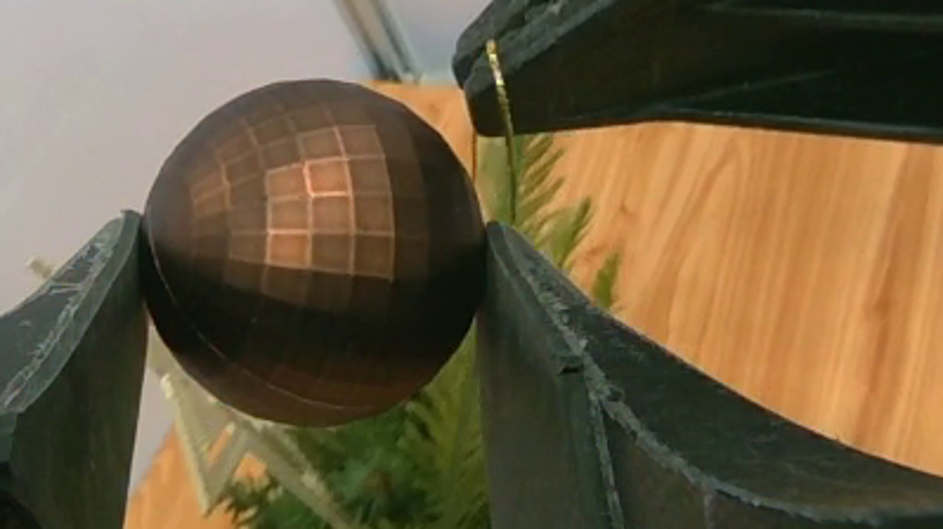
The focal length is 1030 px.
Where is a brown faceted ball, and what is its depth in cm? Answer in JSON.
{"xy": [317, 242], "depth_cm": 12.2}
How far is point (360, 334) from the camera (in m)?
0.122
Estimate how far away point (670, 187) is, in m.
0.730
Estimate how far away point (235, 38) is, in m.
0.790
